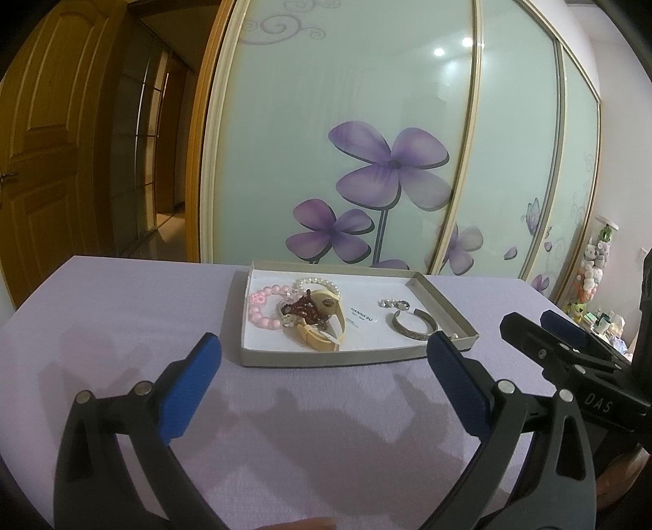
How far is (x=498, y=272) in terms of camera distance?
3.641ft

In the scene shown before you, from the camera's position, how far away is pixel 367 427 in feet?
0.602

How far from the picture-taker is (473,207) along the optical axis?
87.7cm

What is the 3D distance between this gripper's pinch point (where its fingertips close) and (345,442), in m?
0.118

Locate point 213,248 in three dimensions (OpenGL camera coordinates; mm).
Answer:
(-345, 54, -721)

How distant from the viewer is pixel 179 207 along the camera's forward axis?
3.051 m

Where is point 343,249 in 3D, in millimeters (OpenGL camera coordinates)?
(61, 55, -816)

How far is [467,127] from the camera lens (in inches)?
26.96

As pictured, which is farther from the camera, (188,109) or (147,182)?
(188,109)

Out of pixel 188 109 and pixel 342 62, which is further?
pixel 188 109

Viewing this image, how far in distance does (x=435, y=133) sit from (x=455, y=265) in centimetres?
57.9

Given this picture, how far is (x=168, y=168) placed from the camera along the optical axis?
2.601 metres

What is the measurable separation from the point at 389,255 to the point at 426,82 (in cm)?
62.5

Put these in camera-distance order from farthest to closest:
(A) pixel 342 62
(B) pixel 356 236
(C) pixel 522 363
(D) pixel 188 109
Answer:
(D) pixel 188 109 > (B) pixel 356 236 > (A) pixel 342 62 > (C) pixel 522 363

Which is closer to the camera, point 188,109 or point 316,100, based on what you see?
point 316,100

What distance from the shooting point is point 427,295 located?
1.325 feet

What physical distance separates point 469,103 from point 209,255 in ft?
3.392

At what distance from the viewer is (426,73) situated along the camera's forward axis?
0.581 m

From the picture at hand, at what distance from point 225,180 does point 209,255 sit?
232mm

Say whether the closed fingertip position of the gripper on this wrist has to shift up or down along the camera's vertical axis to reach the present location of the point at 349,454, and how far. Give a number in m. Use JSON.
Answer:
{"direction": "down", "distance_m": 0.116}

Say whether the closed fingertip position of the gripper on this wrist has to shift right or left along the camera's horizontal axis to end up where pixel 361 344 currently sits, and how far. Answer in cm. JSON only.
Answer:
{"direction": "right", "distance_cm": 4.3}

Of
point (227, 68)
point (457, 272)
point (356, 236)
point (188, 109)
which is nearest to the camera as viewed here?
point (227, 68)

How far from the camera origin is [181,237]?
233.2cm

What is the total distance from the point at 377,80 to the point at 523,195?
91.4cm

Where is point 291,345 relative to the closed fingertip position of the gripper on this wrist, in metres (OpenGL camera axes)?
(-0.037, -0.053, -0.134)

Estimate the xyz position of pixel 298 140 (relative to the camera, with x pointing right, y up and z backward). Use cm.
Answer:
(-7.3, 34.9, -63.0)

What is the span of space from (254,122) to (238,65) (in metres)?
0.186
